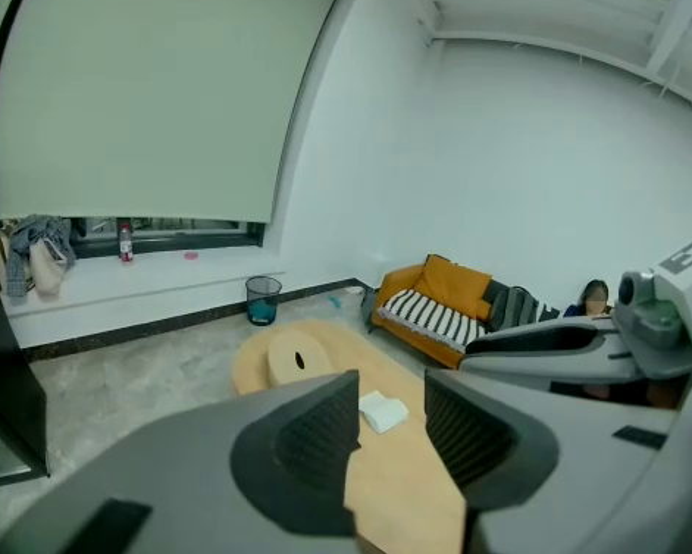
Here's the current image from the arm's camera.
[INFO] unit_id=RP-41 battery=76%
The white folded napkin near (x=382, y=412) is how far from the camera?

Around 0.54 m.

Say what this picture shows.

It shows a gripper's view of a room with a wooden table, an orange sofa, a bin and a window with its blind mostly lowered.

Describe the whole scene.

A gripper with two dark, textured fingers is in the foreground, over a light wooden table with a white folded napkin on it. Behind it are an orange sofa with a striped cover, a bin on the grey floor, and a window with a pale green blind. A person is partly visible on the right, behind some robotic equipment.

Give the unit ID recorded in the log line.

RP-41

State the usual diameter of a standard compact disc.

A standard compact disc is 12 centimetres in diameter.

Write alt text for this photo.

A robot gripper reaches over a light wooden table in a white-walled room with an orange sofa.

